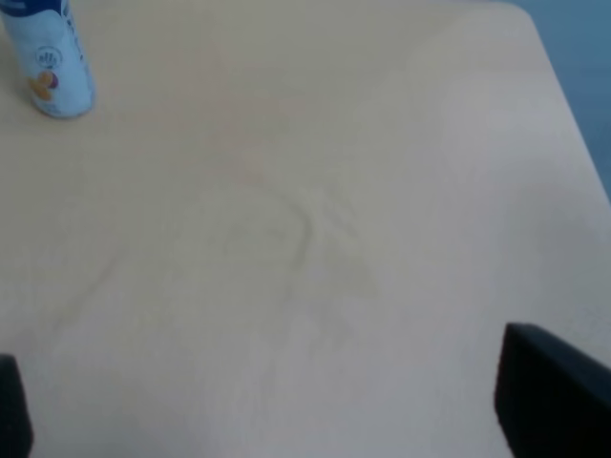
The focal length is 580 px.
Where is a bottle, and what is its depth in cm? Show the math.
Pixel: (48, 57)
Edge pixels: (19, 64), (82, 44)
Span in the image = √((82 - 19)² + (64 - 44)²) = 66 px
Actual span ≈ 4.9 cm
Distance = focal length · actual span / span in the image = 580 · 4.9 / 66 = 43.1 cm
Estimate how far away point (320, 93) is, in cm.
53.8
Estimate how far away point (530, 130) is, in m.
0.528
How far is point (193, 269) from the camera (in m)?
0.424
